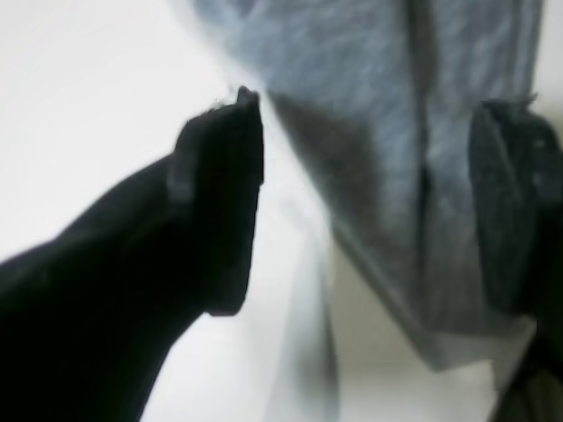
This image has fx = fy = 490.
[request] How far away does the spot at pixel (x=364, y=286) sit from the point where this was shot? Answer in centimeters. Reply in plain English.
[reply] Looks like 15.6cm.
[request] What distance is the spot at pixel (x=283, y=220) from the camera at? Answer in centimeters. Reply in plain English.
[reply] The spot at pixel (x=283, y=220) sits about 15.8cm away.
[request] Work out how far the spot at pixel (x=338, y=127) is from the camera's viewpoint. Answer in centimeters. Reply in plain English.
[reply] The spot at pixel (x=338, y=127) sits about 15.1cm away.
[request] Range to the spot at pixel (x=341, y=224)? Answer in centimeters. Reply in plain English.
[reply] 15.3cm or so.
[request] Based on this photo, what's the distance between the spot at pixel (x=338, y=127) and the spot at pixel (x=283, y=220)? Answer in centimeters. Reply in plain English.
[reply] Looks like 3.4cm.
